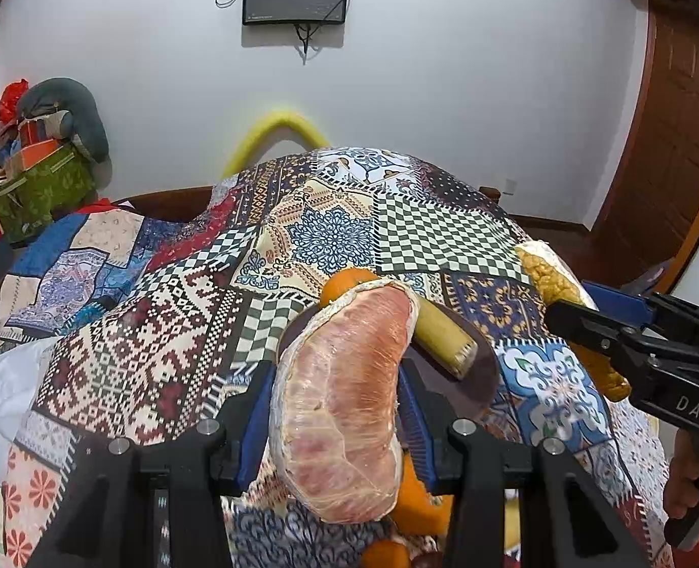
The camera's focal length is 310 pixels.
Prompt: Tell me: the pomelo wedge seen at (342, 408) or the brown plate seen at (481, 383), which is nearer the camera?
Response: the pomelo wedge

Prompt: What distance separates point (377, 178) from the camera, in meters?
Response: around 0.525 m

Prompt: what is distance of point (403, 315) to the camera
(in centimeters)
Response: around 12.6 cm

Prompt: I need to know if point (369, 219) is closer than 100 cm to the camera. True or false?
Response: true

